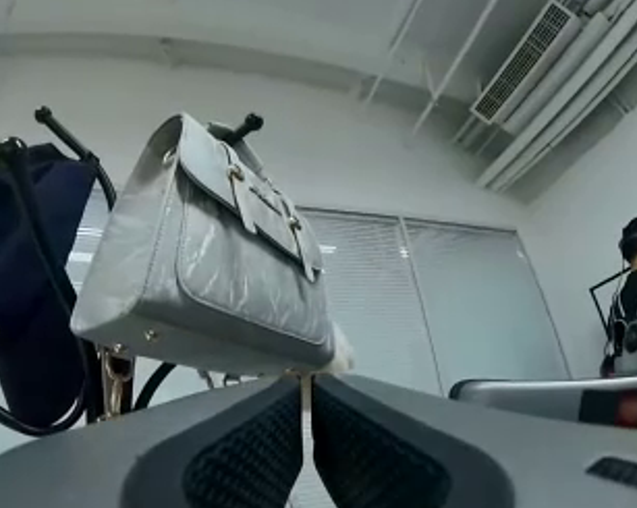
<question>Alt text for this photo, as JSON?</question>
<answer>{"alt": "Low view of a pale grey handbag hanging in a white room, beyond a dark gripper"}</answer>
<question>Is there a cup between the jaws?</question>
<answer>No, there is no cup between the jaws.</answer>
<question>Need the closer of the point at (592, 274) and the point at (285, 297) to the camera.</question>
<answer>point at (285, 297)</answer>
<question>At what distance from the camera does the bag near (206, 258) appear? Give it in feet.</question>
<answer>0.6</answer>
<question>Quick one: the point at (152, 27) nearer the lens than the point at (316, 61)? Answer yes or no.</question>
<answer>Yes.</answer>
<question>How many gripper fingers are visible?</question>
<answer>Two gripper fingers are visible.</answer>
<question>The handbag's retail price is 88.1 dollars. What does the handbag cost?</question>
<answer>88.1 dollars</answer>
